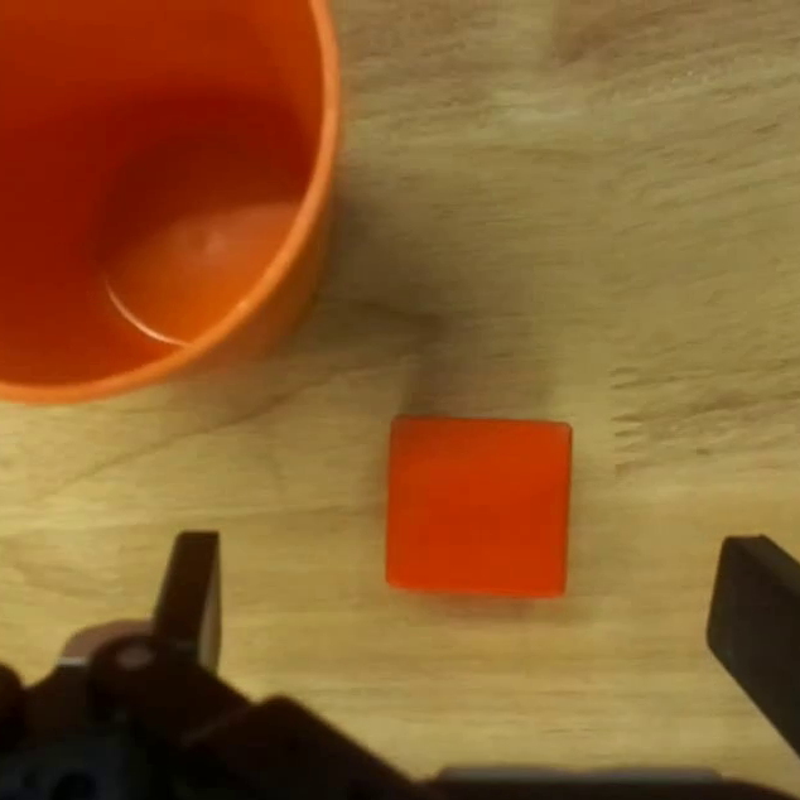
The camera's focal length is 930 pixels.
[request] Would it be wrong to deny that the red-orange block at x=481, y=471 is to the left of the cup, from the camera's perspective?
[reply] no
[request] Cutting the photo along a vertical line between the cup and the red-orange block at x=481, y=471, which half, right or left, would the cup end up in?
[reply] left
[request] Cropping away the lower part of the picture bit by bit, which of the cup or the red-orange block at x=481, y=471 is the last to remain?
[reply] the cup
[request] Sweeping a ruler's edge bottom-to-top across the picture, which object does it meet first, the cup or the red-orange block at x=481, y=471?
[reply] the red-orange block
